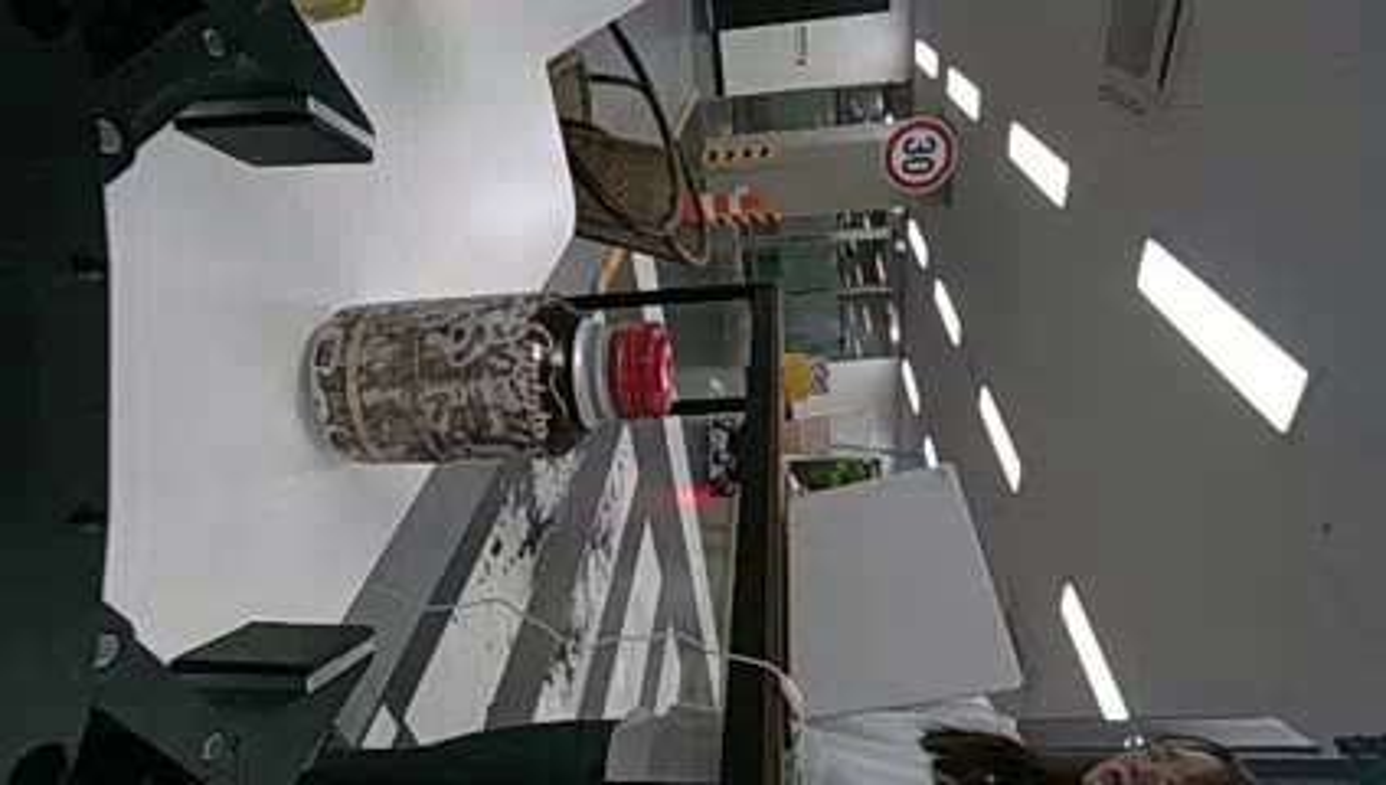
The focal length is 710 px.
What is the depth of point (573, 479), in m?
3.06
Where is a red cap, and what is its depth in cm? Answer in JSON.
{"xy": [642, 351], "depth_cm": 26.6}
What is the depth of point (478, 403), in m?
0.25
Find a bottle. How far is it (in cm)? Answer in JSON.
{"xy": [478, 377], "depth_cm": 25.1}
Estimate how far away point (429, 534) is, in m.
1.88
